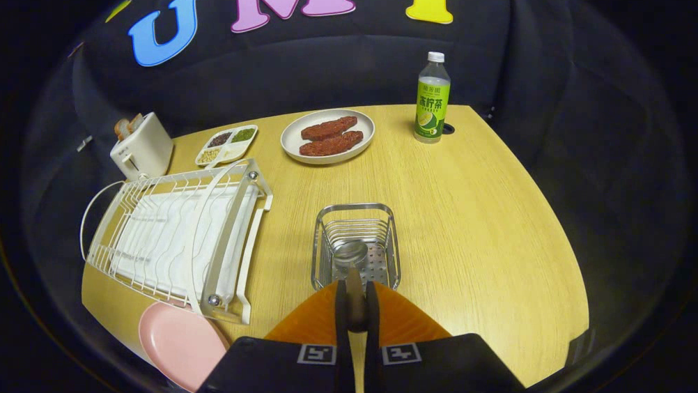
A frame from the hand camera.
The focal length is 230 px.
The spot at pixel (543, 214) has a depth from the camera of 27.5 cm.
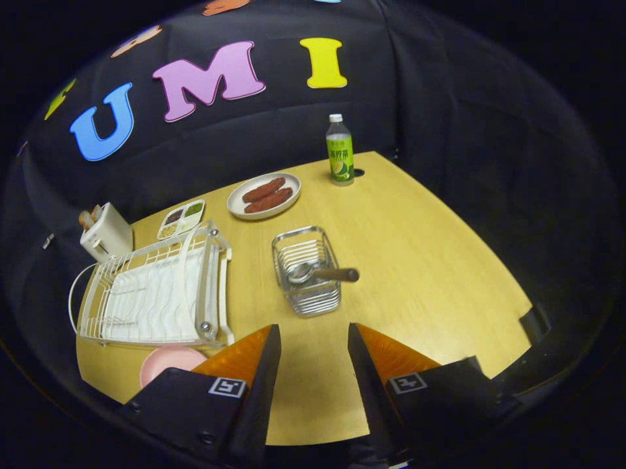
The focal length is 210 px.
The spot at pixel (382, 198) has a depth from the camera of 46.8 cm.
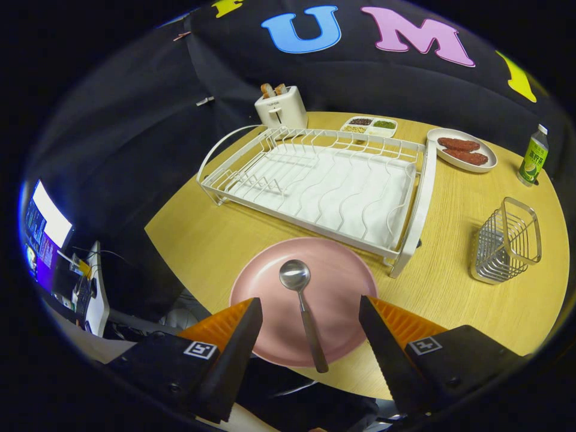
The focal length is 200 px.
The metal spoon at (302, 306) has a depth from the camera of 22.8 cm.
